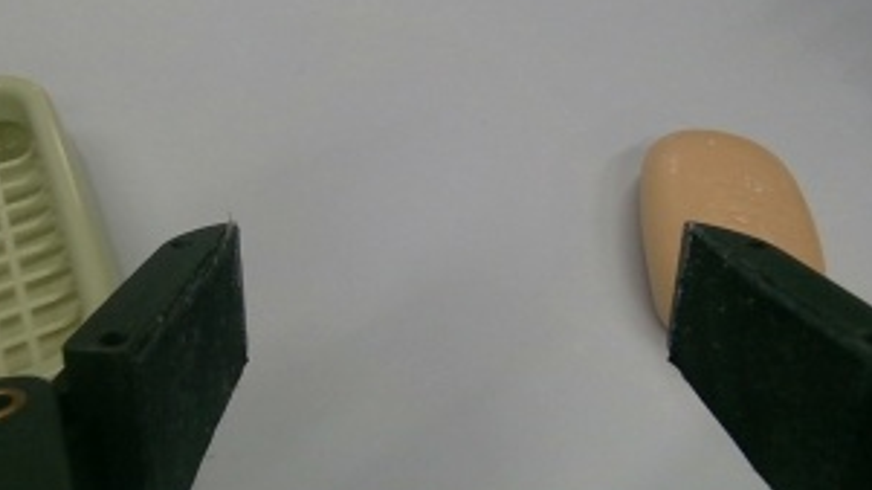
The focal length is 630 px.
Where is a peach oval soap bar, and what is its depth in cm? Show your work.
Position in the image: (717, 181)
Edge pixels: (644, 237), (795, 186)
Apparent size = sqrt((795 - 644)**2 + (237 - 186)**2) = 159 px
Actual size ~ 5.6 cm
Depth = focal length * actual size / apparent size = 630 * 5.6 / 159 = 22.2 cm
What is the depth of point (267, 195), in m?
0.227
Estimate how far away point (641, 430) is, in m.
0.183
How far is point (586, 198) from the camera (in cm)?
23.5
